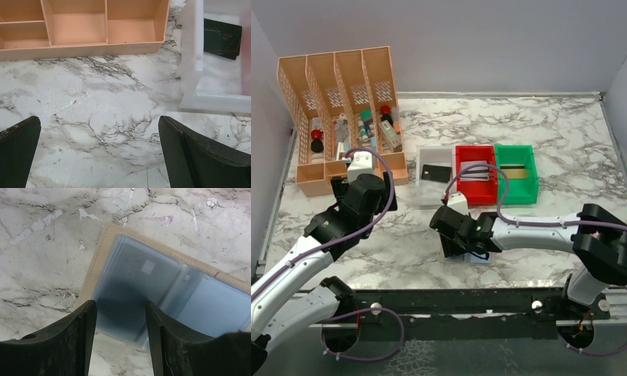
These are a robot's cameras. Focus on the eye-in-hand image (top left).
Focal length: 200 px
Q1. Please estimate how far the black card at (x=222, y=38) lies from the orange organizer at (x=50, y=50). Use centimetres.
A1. 27.4 cm

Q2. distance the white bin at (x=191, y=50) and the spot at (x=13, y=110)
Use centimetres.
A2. 27.0 cm

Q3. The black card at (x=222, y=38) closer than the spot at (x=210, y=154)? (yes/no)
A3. No

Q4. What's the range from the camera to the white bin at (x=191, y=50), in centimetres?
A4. 27.4 cm

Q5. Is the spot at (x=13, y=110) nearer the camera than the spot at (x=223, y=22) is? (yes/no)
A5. Yes

